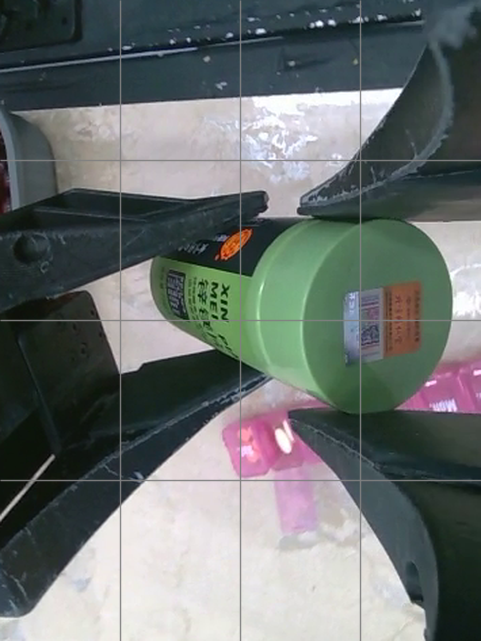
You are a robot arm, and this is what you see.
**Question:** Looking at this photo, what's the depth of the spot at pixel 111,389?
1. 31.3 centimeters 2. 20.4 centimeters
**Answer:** 2

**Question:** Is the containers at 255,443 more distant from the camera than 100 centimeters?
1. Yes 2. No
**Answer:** 2

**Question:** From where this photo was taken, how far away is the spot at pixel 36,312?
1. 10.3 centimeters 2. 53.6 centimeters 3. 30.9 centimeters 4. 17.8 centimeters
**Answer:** 4

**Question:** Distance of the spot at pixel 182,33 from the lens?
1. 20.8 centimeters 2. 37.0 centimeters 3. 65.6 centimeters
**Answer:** 2

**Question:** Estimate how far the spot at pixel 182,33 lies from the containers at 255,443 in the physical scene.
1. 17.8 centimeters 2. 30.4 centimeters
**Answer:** 2

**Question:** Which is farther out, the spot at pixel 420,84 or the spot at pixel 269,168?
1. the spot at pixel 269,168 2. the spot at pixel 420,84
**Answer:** 1

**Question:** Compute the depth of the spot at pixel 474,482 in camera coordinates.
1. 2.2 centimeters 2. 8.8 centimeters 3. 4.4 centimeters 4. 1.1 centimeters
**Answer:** 2

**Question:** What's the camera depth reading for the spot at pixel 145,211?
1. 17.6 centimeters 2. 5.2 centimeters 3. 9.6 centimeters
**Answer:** 1

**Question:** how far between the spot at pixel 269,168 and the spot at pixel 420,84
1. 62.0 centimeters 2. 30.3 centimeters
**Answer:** 2

